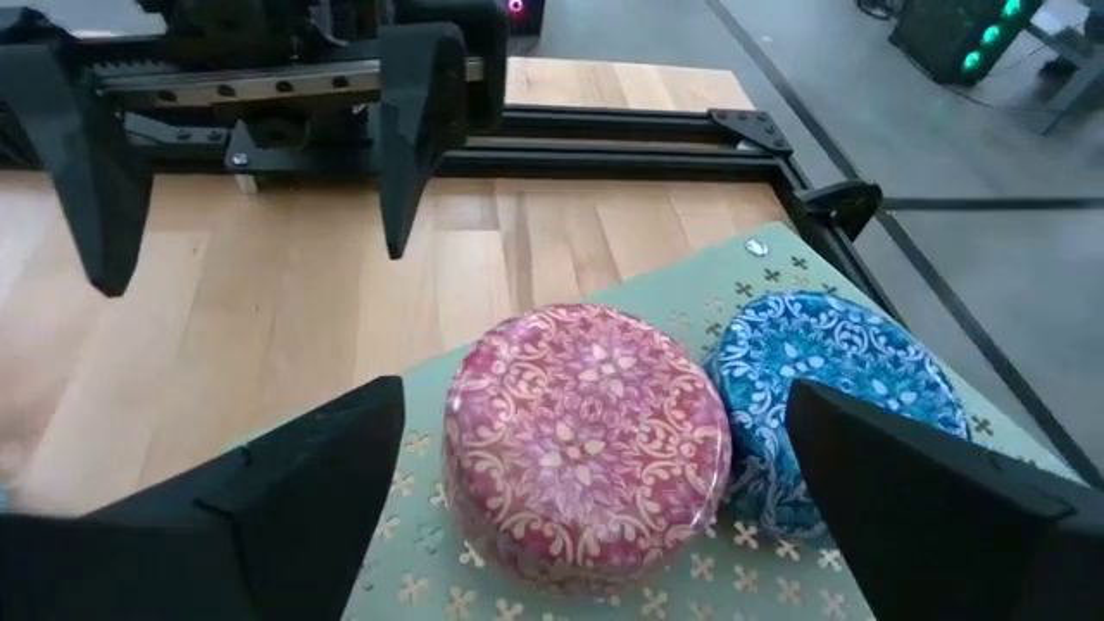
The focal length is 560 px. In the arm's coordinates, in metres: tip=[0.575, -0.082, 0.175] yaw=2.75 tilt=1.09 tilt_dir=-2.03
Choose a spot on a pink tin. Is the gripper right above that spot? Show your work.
Pink tin: at (587, 430)
Where the gripper would land: (596, 428)
Gap right in the image ≈ -0.002 m
Gap up in the image ≈ -0.001 m
Image right, in the arm's axes = (cos(yaw), sin(yaw)) = (cos(2.75), sin(2.75)) = (-0.924, 0.382)
Image up, in the arm's axes = (-sin(yaw), cos(yaw)) = (-0.382, -0.924)
Move = gap right × image right + gap up × image up = -0.002 × (-0.924, 0.382) + (-0.001) × (-0.382, -0.924) = (0.002, 0.000) m
Target = tip + move = (0.575, -0.082) + (0.002, 0.000) = (0.577, -0.082) m
Distance to move = √(0.002² + 0.000²) = 0.002 m
Lined up (within 0.02 m)? 0.002 < 0.02, so yes
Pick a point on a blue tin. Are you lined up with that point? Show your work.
Blue tin: at (840, 338)
Where the gripper would land: (596, 428)
Gap right in the image ≈ 0.068 m
Gap up in the image ≈ 0.034 m
Image right, in the arm's axes = (cos(yaw), sin(yaw)) = (cos(2.75), sin(2.75)) = (-0.924, 0.382)
Image up, in the arm's axes = (-sin(yaw), cos(yaw)) = (-0.382, -0.924)
Move = gap right × image right + gap up × image up = 0.068 × (-0.924, 0.382) + 0.034 × (-0.382, -0.924) = (-0.076, -0.005) m
Target = tip + move = (0.575, -0.082) + (-0.076, -0.005) = (0.499, -0.087) m
Distance to move = √((-0.076)² + (-0.005)²) = 0.076 m
Lined up (within 0.02 m)? 0.076 ≥ 0.02, so no
